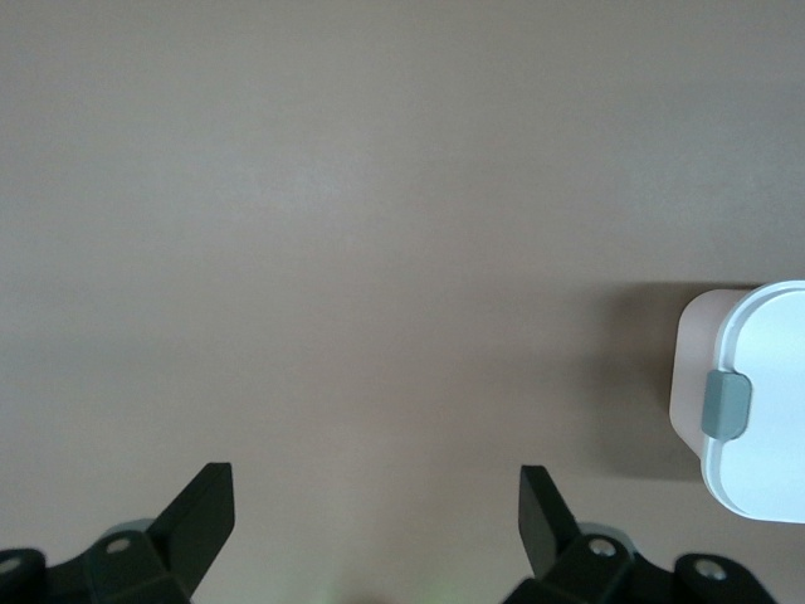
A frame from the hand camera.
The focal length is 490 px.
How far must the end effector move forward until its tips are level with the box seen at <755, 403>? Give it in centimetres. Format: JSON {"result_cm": 29}
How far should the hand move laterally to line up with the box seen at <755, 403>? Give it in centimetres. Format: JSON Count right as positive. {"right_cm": 34}
